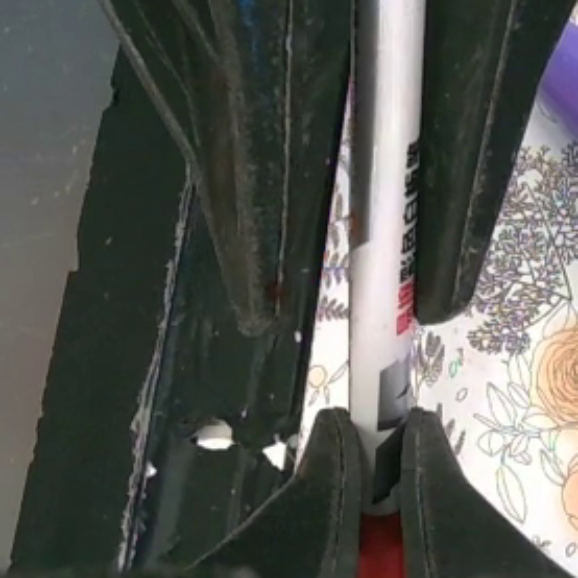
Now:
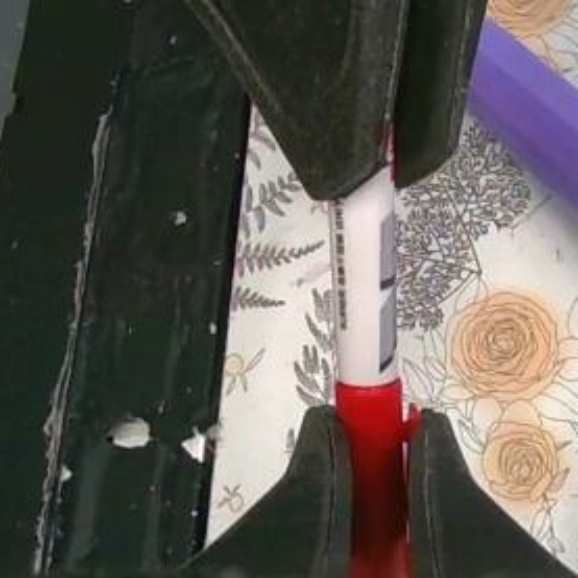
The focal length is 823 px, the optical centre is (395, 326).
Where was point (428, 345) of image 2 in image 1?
[514, 370]
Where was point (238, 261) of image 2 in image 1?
[326, 271]
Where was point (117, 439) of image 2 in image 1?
[201, 440]
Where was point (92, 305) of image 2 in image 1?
[181, 305]
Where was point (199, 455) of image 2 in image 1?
[279, 463]
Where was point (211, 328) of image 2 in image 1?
[296, 337]
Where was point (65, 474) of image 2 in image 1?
[150, 471]
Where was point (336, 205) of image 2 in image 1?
moved
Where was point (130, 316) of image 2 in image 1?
[217, 318]
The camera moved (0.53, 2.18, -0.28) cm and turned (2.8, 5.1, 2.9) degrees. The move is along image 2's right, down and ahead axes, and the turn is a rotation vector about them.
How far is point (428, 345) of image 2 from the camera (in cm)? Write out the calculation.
Same point in image 1: (514, 370)
Lens distortion: small
Corrected for the turn = (514, 370) rotated by (-2.8, -5.1, -2.9) degrees = (443, 406)
Disparity in y = 406 - 345 = 61 px
Pixels from centre = 406 - 326 = 80 px
Depth = (focal length · move down - pixels from centre · move ahead) / disparity = (823 · 2.18 - 80 · (-0.28)) / 61 = (1794.14 - (-22.4)) / 61 = 1816.54 / 61 = 29.8 cm
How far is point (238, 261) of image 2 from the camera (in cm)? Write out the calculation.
Same point in image 1: (326, 271)
Lens distortion: small
Corrected for the turn = (326, 271) rotated by (-2.8, -5.1, -2.9) degrees = (250, 316)
Disparity in y = 316 - 261 = 55 px
Pixels from centre = 316 - 326 = -10 px
Depth = (focal length · move down - pixels from centre · move ahead) / disparity = (823 · 2.18 - (-10) · (-0.28)) / 55 = (1794.14 - 2.8) / 55 = 1791.34 / 55 = 32.6 cm
